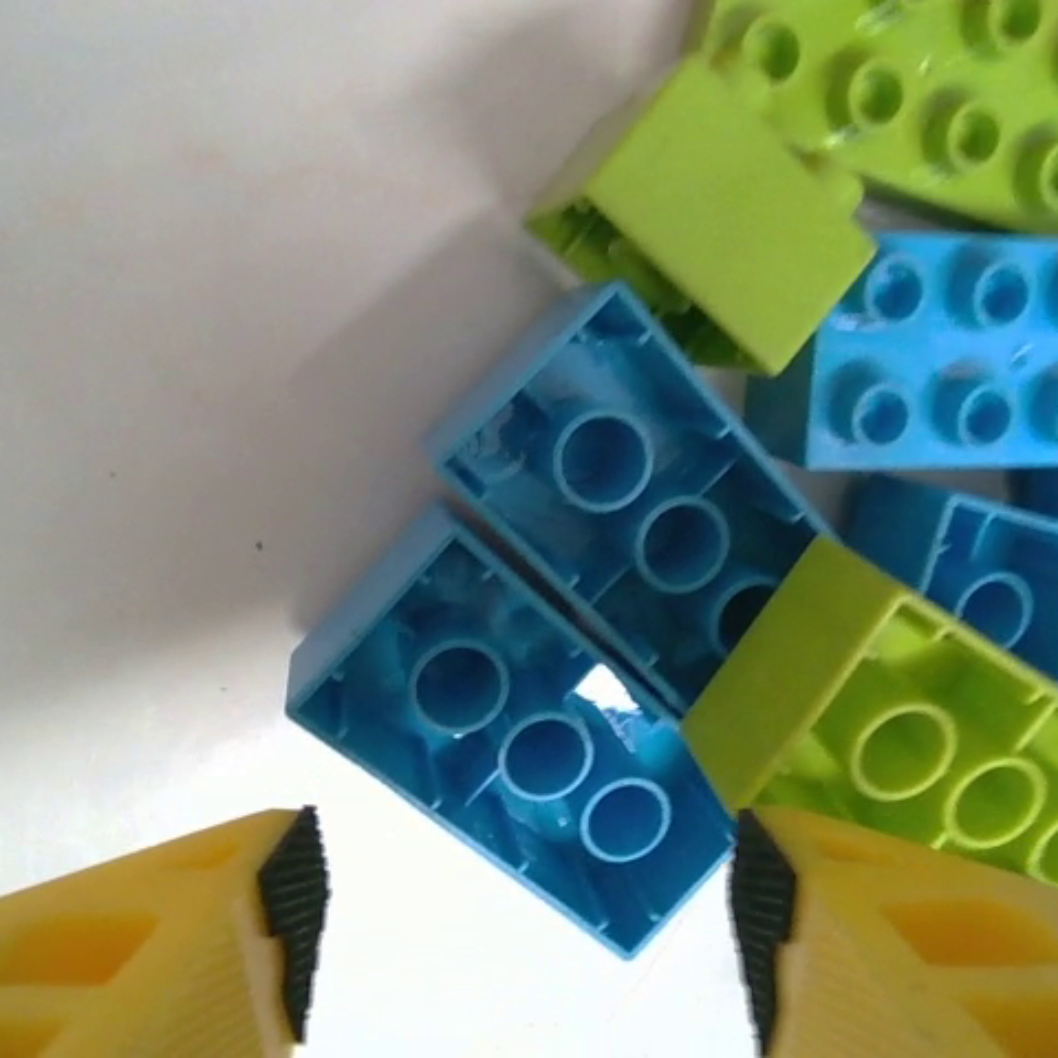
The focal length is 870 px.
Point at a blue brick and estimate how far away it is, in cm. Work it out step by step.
Pixel: (444, 677)
Edge pixels: (445, 826), (600, 653)
Span in the image = √((600 − 445)² + (826 − 653)²) = 232 px
Actual span ≈ 3.1 cm
Depth = focal length × actual span ÷ span in the image = 870 × 3.1 ÷ 232 = 11.6 cm
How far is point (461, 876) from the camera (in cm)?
14.4
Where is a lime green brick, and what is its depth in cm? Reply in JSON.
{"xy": [858, 706], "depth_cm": 9.9}
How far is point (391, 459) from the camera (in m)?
0.126
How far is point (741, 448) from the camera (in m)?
0.110
